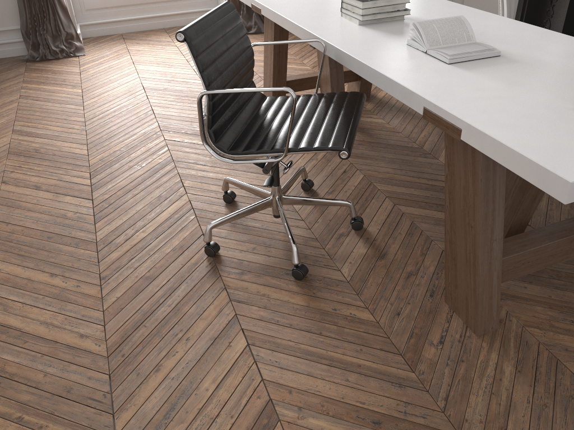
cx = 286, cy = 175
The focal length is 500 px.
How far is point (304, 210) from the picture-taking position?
2.31m

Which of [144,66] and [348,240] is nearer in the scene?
[348,240]

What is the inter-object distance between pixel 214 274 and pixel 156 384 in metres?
0.51

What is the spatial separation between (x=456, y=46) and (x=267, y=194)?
3.16 ft

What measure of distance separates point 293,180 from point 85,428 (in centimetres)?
126

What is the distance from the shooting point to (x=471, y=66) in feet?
5.65

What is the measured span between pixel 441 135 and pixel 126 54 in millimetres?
3021

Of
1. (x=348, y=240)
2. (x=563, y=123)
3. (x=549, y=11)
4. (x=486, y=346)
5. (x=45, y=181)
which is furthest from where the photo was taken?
(x=549, y=11)

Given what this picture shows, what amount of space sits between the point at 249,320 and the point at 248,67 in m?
1.00

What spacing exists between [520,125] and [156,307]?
1.36m

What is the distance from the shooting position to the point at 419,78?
1644mm

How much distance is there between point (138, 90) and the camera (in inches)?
148

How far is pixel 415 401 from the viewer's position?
4.77ft

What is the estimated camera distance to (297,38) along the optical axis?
482cm

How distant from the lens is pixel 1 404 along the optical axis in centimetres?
149

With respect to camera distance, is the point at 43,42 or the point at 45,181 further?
the point at 43,42

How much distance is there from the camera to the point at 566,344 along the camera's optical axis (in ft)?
5.29

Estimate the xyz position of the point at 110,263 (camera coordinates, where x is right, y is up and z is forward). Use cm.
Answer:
(-72, -36, 203)

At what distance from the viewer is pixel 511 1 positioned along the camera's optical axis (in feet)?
11.1

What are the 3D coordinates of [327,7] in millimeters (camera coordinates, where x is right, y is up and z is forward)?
(213, 876, 2592)

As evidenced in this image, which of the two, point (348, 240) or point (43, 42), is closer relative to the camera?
point (348, 240)

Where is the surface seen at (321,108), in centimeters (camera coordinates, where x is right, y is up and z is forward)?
(14, 26, 197)

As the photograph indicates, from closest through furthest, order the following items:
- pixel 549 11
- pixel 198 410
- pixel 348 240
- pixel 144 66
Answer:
pixel 198 410, pixel 348 240, pixel 549 11, pixel 144 66
